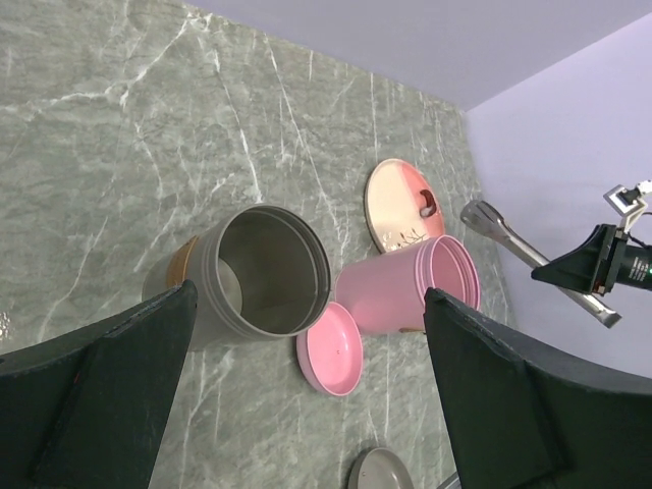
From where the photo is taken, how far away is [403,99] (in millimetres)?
803

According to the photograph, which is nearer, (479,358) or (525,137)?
(479,358)

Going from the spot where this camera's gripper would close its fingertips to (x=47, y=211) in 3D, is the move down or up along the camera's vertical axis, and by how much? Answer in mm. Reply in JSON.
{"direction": "up", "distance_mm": 49}

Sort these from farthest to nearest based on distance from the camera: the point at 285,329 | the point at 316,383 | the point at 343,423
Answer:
the point at 343,423, the point at 316,383, the point at 285,329

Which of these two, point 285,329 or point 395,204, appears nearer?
point 285,329

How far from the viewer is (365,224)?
0.62 m

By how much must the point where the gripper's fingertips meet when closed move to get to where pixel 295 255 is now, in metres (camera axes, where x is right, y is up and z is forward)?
(-0.020, 0.010, 0.212)

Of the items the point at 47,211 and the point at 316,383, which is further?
the point at 316,383

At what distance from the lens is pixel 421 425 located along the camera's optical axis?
596 millimetres

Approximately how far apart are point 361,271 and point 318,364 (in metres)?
0.13

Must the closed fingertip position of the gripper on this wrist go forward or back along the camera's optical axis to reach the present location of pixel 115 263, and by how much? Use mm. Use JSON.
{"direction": "forward", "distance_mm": 223}

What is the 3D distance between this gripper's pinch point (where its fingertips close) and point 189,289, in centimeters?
4.3

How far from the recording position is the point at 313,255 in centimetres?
35.0

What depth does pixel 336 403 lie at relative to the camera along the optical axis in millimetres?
502

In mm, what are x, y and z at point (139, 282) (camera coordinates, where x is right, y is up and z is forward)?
(-179, -34, 382)

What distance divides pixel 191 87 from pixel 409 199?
40.4 cm

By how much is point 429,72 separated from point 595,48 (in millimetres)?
345

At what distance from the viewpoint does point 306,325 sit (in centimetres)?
31.5

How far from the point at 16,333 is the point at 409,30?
0.68 metres

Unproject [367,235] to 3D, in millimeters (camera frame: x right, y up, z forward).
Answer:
(66, 17, 620)

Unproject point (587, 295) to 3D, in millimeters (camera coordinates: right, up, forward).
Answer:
(376, -70, 566)

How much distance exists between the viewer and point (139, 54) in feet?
1.44

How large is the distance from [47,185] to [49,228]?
39 millimetres

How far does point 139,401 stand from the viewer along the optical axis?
10.6cm

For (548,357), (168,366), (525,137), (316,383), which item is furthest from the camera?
(525,137)

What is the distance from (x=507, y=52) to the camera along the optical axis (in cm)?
78.7

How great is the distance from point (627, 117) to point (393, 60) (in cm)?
47.6
